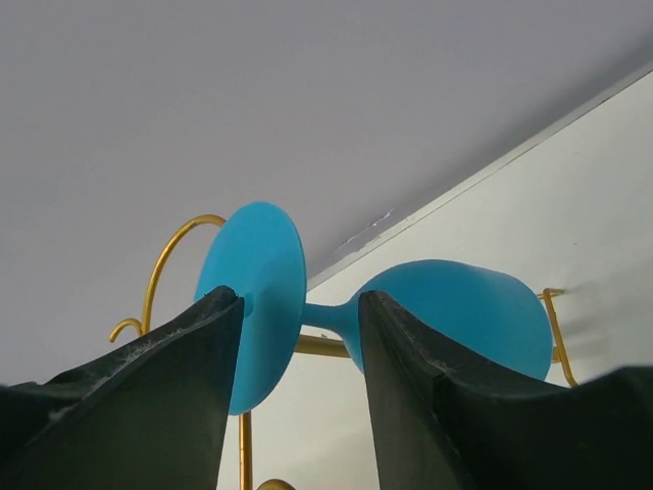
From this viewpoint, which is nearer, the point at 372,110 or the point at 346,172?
the point at 372,110

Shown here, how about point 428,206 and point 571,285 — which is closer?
point 571,285

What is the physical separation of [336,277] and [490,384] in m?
0.529

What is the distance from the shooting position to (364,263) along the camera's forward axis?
22.41 inches

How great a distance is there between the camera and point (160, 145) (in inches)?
14.75

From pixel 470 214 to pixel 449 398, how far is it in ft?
1.455

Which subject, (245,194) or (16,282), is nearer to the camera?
(245,194)

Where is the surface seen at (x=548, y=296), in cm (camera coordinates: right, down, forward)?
(20.0, 4.6, 40.4)

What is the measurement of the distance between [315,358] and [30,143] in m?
0.407

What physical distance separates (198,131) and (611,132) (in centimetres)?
36.8

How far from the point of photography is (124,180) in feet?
1.314

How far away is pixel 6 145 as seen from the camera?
338mm

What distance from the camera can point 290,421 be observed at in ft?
1.942

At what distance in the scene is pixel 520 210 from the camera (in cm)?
44.5

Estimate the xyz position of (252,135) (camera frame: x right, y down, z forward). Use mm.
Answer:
(-66, -98, 390)

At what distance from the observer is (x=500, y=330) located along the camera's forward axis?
0.685ft

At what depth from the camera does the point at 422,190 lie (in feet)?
1.723
